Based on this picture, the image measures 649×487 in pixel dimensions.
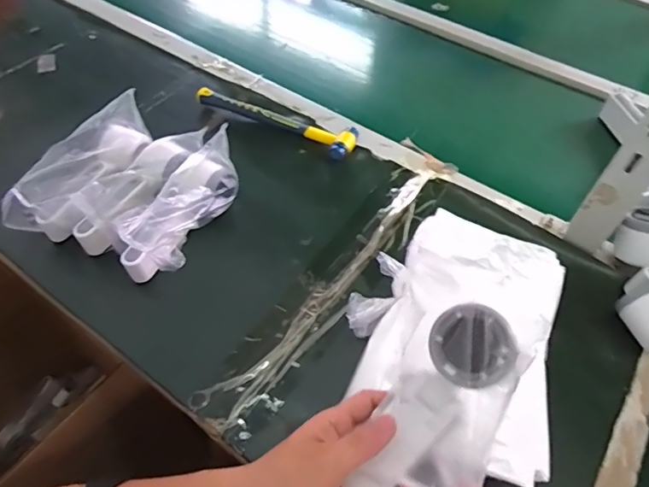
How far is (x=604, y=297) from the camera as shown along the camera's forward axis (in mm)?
544

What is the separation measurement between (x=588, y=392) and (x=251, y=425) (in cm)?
32.1

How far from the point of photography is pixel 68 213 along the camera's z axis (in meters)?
0.547

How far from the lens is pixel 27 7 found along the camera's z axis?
898 mm

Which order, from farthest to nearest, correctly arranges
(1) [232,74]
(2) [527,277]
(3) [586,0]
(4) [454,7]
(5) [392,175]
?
(4) [454,7]
(3) [586,0]
(1) [232,74]
(5) [392,175]
(2) [527,277]

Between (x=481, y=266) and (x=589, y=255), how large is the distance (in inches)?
6.88

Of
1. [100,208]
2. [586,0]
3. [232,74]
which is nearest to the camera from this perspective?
[100,208]

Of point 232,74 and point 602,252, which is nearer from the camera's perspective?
point 602,252

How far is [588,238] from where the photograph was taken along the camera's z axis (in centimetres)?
55.7

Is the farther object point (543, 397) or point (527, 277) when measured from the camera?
point (527, 277)

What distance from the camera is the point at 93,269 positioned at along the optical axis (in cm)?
56.7

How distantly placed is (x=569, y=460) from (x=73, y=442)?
583 millimetres

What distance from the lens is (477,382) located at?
0.321m

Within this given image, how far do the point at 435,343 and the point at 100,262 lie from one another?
0.411 meters

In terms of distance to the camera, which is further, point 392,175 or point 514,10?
point 514,10

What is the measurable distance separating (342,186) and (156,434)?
16.81 inches

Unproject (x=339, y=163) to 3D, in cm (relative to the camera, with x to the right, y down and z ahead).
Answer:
(2.0, -10.9, 66.0)

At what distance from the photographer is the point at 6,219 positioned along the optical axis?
0.547m

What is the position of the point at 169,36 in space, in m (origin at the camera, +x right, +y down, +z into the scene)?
(-0.261, -0.349, 0.816)

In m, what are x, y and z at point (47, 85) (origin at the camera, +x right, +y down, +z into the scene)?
(-0.438, -0.249, 0.766)

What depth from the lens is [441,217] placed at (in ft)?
1.724

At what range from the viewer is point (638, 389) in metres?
0.483

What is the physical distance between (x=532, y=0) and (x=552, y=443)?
1.687m
